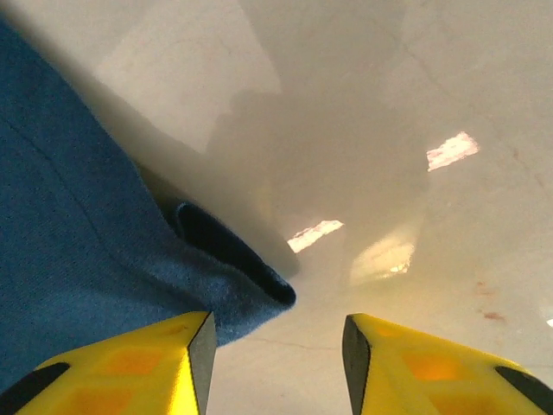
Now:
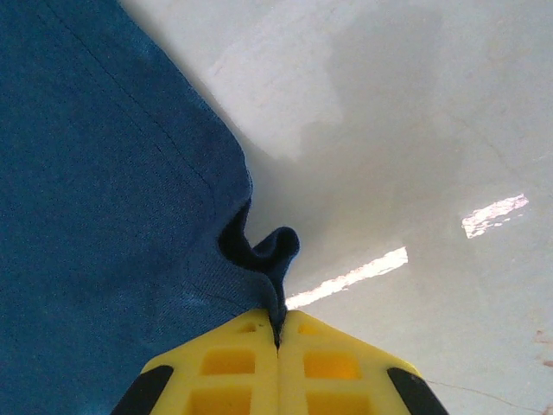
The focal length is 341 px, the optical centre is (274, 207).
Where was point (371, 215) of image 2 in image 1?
[272, 165]
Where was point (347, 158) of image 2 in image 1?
[229, 89]
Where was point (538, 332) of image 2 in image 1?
[479, 284]
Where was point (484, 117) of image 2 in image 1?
[400, 11]
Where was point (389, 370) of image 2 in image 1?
on the gripper
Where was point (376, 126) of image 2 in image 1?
[259, 38]
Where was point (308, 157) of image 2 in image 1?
[179, 93]
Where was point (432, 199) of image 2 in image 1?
[345, 135]
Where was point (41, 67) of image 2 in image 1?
out of view
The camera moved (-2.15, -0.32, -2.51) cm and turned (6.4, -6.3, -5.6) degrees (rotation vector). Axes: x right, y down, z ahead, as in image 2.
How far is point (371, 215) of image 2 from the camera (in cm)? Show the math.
Same point in image 1: (272, 165)
Lens distortion: small
With the camera's turn undone = (272, 165) rotated by (-6.4, 6.3, 5.6) degrees = (312, 205)
Disparity in x = 312 - 371 = -59 px
Pixels from centre = 312 - 274 = 38 px
Depth = (focal length * move right - pixels from centre * move ahead) / disparity = (341 * (-2.15) - 38 * (-2.51)) / (-59) = (-733.15 - (-95.38)) / (-59) = -637.77 / (-59) = 10.8 cm
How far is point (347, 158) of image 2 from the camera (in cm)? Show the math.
Same point in image 1: (229, 89)
Lens distortion: small
With the camera's turn undone = (229, 89) rotated by (-6.4, 6.3, 5.6) degrees = (277, 129)
Disparity in x = 277 - 347 = -70 px
Pixels from centre = 277 - 274 = 3 px
Depth = (focal length * move right - pixels from centre * move ahead) / disparity = (341 * (-2.15) - 3 * (-2.51)) / (-70) = (-733.15 - (-7.53)) / (-70) = -725.62 / (-70) = 10.4 cm
